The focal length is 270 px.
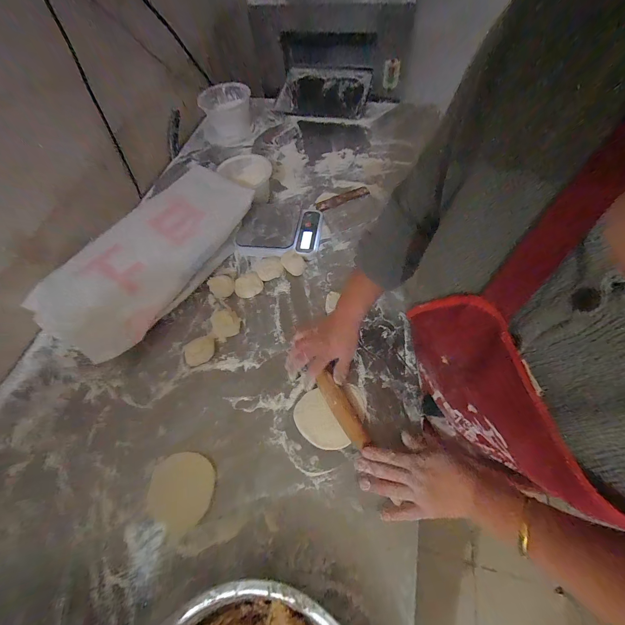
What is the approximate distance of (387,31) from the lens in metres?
0.806

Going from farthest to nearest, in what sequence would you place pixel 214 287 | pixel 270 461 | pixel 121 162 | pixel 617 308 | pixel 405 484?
pixel 121 162
pixel 214 287
pixel 270 461
pixel 405 484
pixel 617 308

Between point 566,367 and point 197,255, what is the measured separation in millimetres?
609

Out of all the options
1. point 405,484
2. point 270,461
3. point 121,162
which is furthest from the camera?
point 121,162

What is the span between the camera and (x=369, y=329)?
0.521 metres

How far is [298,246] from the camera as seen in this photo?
61.6 cm

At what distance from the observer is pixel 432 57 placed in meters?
0.848

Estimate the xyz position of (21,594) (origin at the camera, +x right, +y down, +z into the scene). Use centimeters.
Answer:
(-40.6, 39.4, 37.1)

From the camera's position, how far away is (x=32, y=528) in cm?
40.7

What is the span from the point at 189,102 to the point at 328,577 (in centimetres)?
118.4

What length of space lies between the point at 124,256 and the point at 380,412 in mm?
582

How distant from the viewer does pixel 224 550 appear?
378 millimetres

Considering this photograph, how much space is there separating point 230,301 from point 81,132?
1.794 feet

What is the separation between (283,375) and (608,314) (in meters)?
0.420

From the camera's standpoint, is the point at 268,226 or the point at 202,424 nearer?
the point at 202,424

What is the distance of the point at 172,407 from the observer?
0.480 m

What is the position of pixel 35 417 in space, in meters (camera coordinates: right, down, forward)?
(-0.495, 0.187, 0.475)

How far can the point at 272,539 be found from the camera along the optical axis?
0.382 metres

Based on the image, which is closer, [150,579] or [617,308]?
[617,308]

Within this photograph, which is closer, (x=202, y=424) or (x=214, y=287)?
(x=202, y=424)

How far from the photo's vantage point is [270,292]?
1.898 ft

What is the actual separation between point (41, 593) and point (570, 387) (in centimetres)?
67.3

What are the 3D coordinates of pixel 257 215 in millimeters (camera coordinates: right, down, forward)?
(-129, -230, 630)
